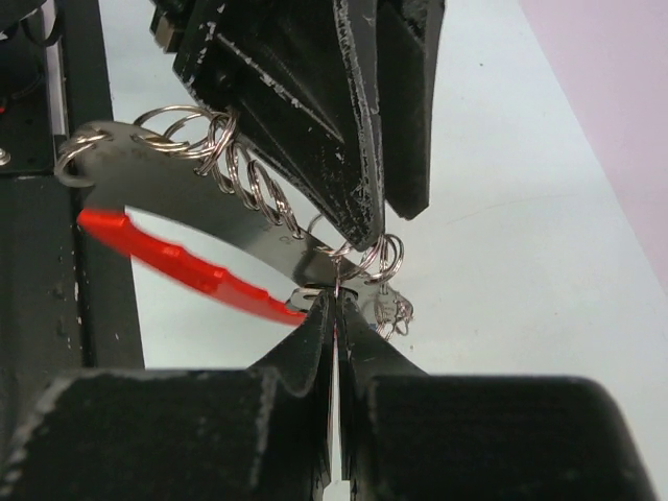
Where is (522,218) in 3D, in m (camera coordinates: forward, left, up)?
(0.560, -0.253, 0.048)

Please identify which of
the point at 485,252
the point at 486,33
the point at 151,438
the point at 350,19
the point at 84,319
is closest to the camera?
the point at 151,438

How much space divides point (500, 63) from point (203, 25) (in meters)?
0.683

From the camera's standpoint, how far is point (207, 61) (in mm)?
135

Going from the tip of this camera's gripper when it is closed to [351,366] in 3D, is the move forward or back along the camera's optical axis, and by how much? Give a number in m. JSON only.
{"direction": "back", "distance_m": 0.069}

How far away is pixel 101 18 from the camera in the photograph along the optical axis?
1.443 feet

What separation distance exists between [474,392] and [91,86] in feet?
1.606

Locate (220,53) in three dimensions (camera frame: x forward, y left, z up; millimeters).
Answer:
(135, 39, 66)

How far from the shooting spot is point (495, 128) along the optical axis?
2.001ft

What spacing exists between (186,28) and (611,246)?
66.3cm

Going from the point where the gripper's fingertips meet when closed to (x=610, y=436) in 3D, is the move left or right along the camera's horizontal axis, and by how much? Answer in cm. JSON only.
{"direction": "right", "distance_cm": 2.2}

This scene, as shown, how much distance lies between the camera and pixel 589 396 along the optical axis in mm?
33

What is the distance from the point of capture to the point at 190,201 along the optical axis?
14.2cm

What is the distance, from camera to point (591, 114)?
0.663 m

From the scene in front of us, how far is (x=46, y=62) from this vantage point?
397 millimetres

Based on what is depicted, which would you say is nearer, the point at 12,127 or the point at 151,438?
the point at 151,438

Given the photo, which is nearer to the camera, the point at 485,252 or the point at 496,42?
the point at 485,252

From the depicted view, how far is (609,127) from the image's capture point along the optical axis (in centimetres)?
64.0

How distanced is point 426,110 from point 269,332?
0.916 ft

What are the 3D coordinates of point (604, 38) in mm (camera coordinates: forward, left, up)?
(629, -415, 336)

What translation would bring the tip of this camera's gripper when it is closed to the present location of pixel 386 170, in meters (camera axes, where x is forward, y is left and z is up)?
(0.016, -0.021, 0.050)

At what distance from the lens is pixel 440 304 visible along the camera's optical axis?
46.2 centimetres

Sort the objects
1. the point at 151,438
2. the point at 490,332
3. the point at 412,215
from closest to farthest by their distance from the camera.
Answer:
the point at 151,438 → the point at 412,215 → the point at 490,332

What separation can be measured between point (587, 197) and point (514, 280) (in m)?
0.233

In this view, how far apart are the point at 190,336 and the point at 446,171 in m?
0.375

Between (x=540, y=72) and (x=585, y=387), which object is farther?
(x=540, y=72)

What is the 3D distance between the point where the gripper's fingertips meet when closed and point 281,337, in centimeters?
24.8
